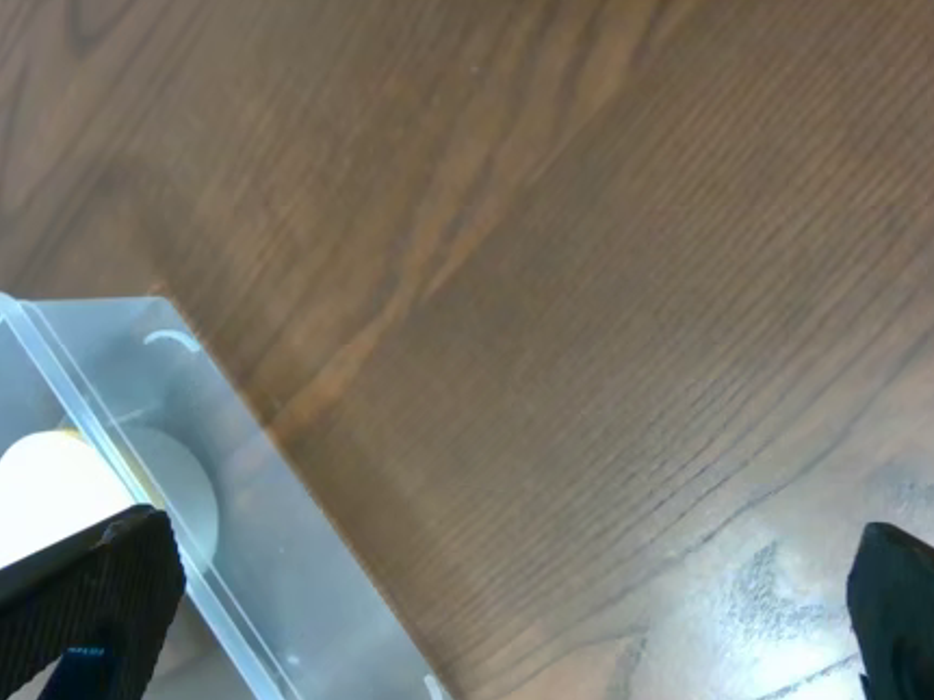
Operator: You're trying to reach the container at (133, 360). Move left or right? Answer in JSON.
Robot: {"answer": "left"}
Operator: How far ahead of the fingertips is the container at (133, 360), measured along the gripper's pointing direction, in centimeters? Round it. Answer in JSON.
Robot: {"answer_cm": 29}
